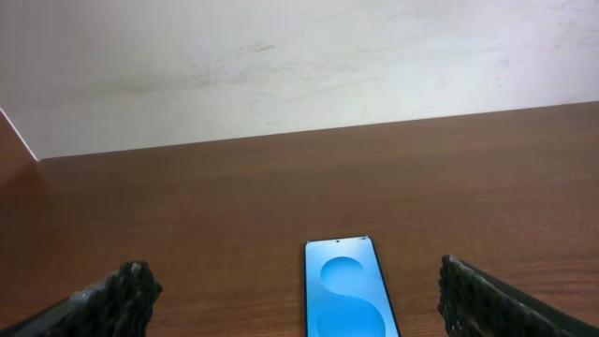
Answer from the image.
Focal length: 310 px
The arm's lateral step to align the jaws with the phone located at (348, 304) is 4.3 cm to the right.
